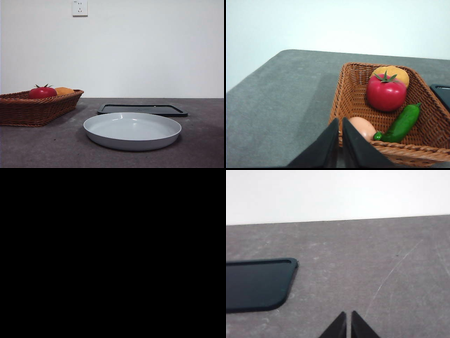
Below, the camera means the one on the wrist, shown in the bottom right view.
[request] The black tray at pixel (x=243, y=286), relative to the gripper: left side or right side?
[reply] Left
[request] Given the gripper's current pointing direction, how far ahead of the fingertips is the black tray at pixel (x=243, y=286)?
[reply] Approximately 23.2 cm
